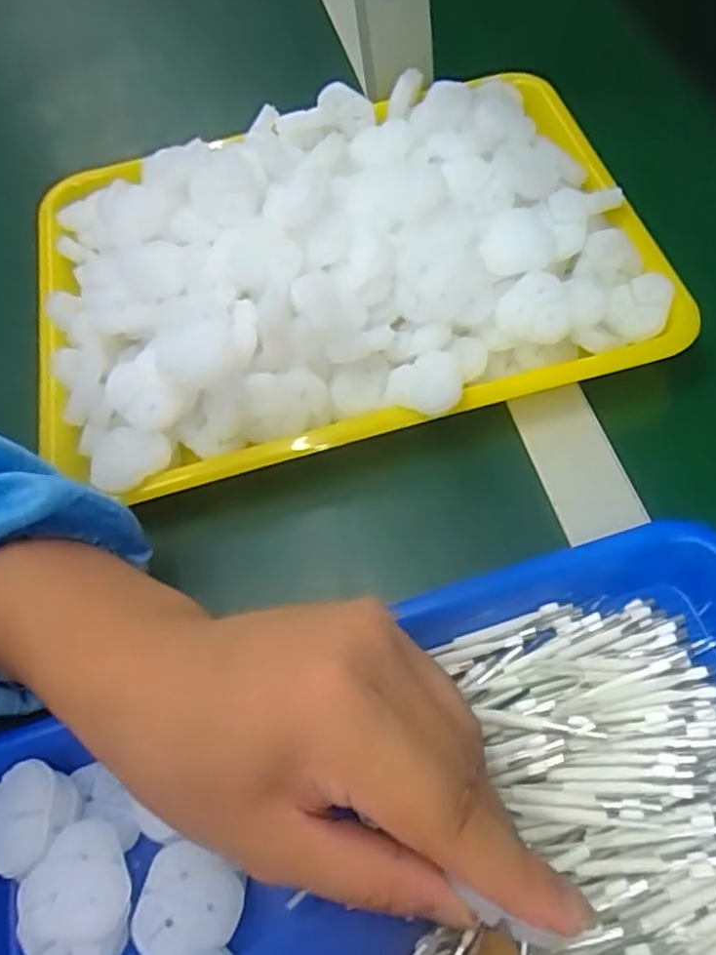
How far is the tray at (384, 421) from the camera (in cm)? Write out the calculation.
Edges: (37, 446), (675, 268)
True size: about 36.2 cm
Size in the image = sqrt((675 - 37)^2 + (446 - 268)^2) = 662 px
Focal length: about 710 px
Distance = focal length * true size / size in the image = 710 * 36.2 / 662 = 38.8 cm
